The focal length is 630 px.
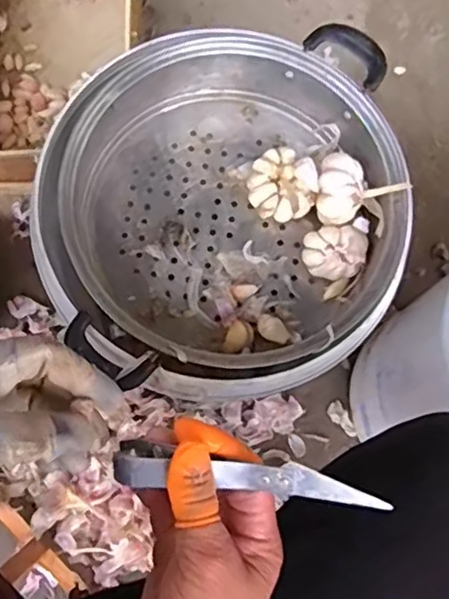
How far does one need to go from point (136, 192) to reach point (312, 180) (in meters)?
0.155

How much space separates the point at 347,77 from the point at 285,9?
46.4cm

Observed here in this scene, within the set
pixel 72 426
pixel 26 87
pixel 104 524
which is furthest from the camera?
pixel 26 87

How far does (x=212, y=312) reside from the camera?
55.5cm

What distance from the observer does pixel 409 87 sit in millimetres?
919

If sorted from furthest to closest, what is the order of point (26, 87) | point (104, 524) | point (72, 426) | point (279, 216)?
1. point (26, 87)
2. point (104, 524)
3. point (279, 216)
4. point (72, 426)

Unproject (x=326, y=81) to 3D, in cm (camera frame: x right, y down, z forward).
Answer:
(8.2, -17.8, 53.9)

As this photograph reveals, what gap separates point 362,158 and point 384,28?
17.95 inches

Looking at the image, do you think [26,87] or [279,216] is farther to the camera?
[26,87]

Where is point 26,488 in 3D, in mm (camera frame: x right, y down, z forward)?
(-245, 233, 748)

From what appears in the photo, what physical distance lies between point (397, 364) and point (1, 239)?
554 mm

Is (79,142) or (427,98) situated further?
(427,98)

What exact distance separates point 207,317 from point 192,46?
22.4cm

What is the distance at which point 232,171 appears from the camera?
1.922 ft

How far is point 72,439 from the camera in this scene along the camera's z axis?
32.0 cm

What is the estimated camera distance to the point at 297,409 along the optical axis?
2.737 ft

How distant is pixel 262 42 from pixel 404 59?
463mm

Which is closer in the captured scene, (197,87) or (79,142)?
(79,142)

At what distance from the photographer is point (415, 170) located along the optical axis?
912 millimetres

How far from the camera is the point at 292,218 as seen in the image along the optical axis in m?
0.574

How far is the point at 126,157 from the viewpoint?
1.893ft

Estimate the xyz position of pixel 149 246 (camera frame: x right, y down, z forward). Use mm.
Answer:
(-68, -47, 564)

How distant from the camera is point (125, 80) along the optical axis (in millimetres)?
522
